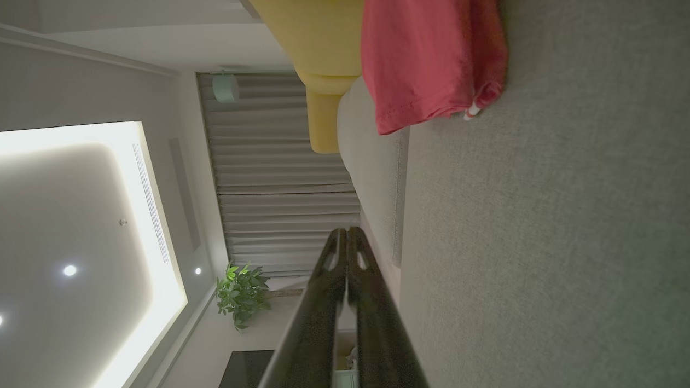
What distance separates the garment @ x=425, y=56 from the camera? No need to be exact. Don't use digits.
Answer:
Twenty centimetres.
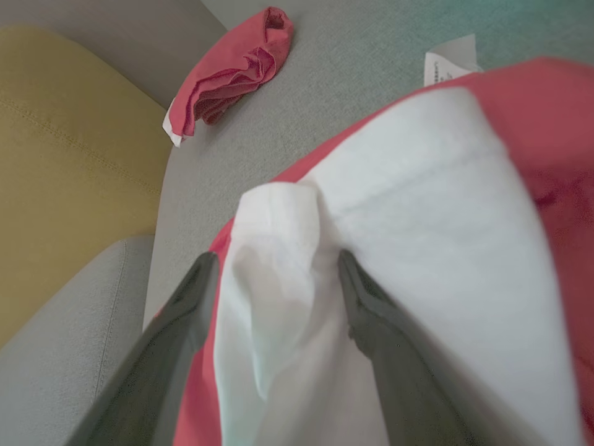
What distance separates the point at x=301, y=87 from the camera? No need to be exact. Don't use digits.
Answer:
Twenty-six centimetres.
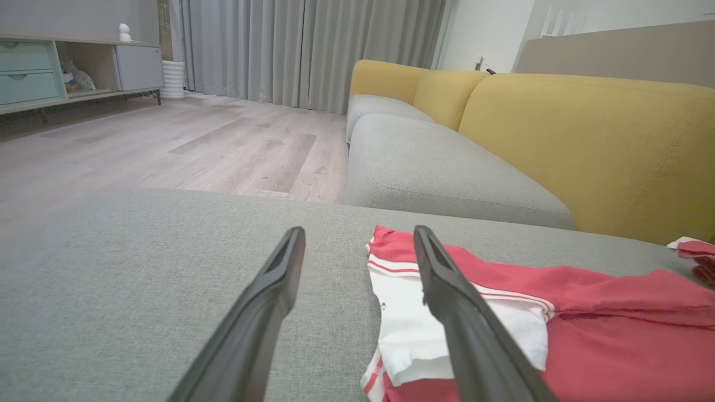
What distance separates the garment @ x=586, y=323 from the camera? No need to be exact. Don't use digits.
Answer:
Twenty-three centimetres.
